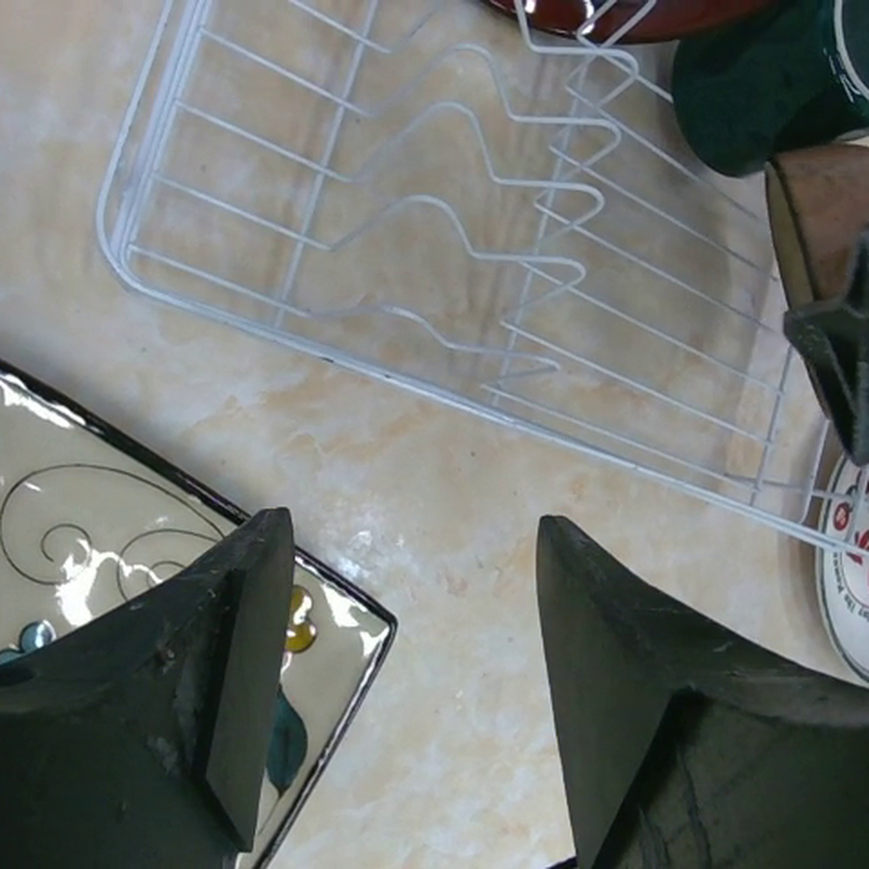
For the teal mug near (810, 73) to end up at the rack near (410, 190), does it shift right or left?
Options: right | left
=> left
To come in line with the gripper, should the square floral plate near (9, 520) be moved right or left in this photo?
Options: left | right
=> right
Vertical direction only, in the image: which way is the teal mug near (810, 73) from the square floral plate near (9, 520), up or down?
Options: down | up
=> up
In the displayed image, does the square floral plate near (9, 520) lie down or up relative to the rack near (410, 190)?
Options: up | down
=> down
